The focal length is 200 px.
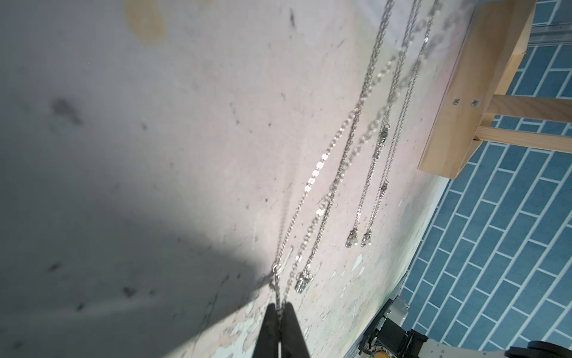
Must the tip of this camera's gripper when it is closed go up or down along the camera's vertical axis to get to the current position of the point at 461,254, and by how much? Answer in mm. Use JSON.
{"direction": "down", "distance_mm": 142}

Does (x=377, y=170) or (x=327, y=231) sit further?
(x=377, y=170)

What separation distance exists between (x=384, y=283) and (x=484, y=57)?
1.204 ft

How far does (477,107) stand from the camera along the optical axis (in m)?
0.200

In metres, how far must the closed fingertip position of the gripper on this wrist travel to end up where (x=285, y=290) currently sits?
0.027

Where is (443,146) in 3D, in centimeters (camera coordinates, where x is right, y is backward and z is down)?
(18.6, -22.6, -4.8)

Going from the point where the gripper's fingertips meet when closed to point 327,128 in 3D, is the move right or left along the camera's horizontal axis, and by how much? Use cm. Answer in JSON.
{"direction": "right", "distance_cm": 2.2}

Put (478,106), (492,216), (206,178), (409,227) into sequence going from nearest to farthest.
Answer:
(206,178), (478,106), (409,227), (492,216)

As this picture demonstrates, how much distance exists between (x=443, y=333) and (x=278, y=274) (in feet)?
3.029

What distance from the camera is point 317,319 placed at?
18.4cm

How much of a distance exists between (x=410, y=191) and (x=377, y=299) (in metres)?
0.267

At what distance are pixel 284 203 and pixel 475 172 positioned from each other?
0.809 metres

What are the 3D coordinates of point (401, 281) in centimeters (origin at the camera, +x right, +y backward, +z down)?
(43.5, -71.2, 29.8)

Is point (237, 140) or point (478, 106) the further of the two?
point (478, 106)

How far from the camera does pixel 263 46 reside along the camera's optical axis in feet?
0.189

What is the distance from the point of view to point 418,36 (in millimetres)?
123

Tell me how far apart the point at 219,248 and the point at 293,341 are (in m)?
0.039

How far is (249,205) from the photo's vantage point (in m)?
0.076

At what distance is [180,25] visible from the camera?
0.043 metres

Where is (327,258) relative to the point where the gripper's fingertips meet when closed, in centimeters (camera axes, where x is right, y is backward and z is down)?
(3.5, -5.4, -0.4)

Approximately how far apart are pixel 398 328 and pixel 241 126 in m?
0.670

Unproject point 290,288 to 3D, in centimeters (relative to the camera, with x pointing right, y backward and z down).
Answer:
(0.7, -12.5, 5.7)

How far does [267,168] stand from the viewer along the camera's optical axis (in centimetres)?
7.6

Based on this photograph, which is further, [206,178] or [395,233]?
[395,233]

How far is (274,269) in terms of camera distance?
10.5cm

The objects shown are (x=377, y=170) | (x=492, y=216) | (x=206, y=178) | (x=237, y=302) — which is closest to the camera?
(x=206, y=178)

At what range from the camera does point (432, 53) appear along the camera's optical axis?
0.492 ft
